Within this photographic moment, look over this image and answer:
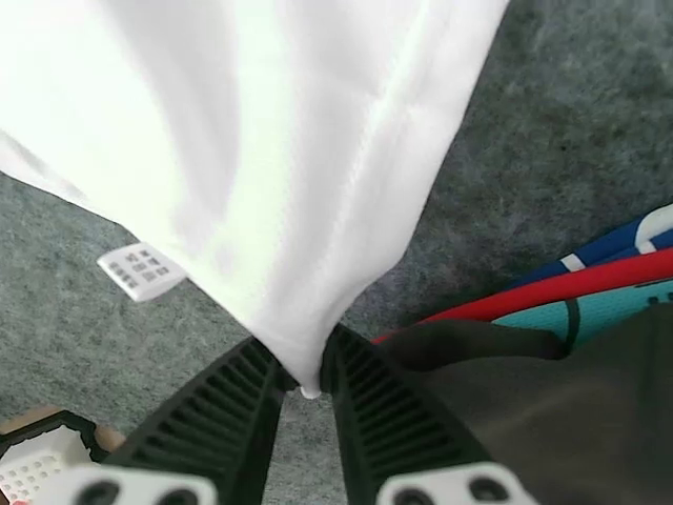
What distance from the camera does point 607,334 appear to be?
12.9 centimetres

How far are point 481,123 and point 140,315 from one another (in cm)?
15.9

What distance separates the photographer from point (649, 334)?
0.124 metres

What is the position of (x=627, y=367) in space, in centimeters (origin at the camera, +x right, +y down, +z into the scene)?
(7.5, 3.0, 12.1)

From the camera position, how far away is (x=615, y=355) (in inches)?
4.87

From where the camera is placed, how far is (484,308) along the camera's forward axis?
0.165m

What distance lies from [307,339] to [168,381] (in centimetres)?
13.3

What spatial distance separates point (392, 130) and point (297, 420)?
0.160m

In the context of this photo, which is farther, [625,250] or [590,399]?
[625,250]

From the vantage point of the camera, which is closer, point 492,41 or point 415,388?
point 415,388

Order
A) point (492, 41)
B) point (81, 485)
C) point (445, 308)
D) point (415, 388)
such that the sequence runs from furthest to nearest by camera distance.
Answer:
point (445, 308) → point (492, 41) → point (415, 388) → point (81, 485)

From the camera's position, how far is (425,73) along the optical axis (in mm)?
124

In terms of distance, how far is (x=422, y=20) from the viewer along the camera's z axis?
0.391 feet

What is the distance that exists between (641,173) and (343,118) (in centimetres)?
9.9

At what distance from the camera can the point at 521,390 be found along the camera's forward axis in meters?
0.118

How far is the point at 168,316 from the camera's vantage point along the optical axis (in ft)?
0.683

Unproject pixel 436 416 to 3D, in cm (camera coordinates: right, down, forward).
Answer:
(2.0, 3.2, 9.2)

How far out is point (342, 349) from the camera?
0.382 feet

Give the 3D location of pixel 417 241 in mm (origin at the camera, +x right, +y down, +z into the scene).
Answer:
(31, -3, 174)

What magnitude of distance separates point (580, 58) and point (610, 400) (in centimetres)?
9.4

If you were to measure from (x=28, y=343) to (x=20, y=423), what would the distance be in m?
0.070

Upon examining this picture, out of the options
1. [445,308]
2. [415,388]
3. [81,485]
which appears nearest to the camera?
[81,485]
